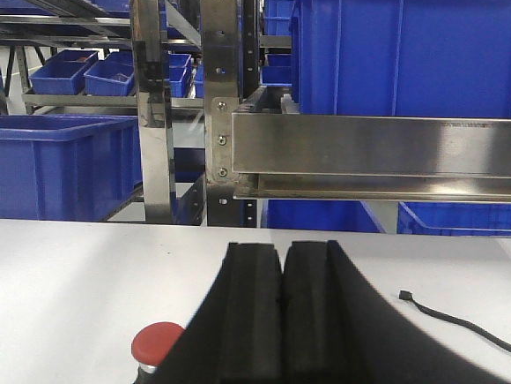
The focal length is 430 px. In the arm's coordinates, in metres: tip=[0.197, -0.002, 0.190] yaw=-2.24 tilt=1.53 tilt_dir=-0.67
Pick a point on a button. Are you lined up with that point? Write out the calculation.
Button: at (157, 344)
Going straight down, the gripper lands at: (279, 266)
Offset right in the image: about -0.072 m
Offset up in the image: about 0.124 m (measured in the arm's xy plane; from this camera angle, the point appears below the landing spot)
Image right, in the arm's axes = (cos(yaw), sin(yaw)) = (cos(-2.24), sin(-2.24)) = (-0.620, -0.784)
Image up, in the arm's axes = (-sin(yaw), cos(yaw)) = (0.784, -0.620)
Move = offset right * image right + offset up * image up = -0.072 * (-0.620, -0.784) + 0.124 * (0.784, -0.620) = (0.142, -0.020) m
Target = tip + move = (0.197, -0.002) + (0.142, -0.020) = (0.339, -0.022) m
Distance to move = sqrt(0.142^2 + (-0.020)^2) = 0.143 m
Lined up (within 0.02 m)? 0.143 >= 0.02, so no
